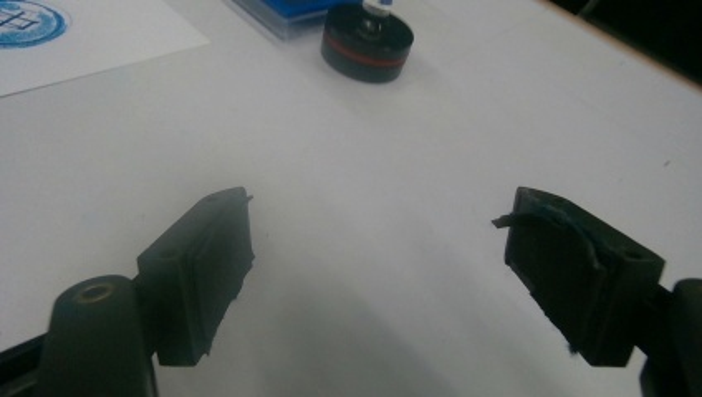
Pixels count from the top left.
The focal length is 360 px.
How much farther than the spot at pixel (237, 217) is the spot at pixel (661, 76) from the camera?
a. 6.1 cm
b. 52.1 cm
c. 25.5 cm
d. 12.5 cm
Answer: c. 25.5 cm
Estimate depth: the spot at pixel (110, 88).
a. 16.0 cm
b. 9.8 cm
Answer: a. 16.0 cm
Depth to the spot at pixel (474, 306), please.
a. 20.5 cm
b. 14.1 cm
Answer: b. 14.1 cm
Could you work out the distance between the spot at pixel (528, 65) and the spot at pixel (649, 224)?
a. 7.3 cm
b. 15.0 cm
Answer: b. 15.0 cm
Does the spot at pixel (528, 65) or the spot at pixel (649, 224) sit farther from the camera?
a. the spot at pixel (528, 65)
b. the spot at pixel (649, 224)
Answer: a. the spot at pixel (528, 65)
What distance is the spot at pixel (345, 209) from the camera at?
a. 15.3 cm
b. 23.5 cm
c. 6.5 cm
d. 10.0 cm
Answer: a. 15.3 cm
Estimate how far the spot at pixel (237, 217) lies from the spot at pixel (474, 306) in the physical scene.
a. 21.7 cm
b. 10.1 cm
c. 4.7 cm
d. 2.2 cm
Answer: b. 10.1 cm
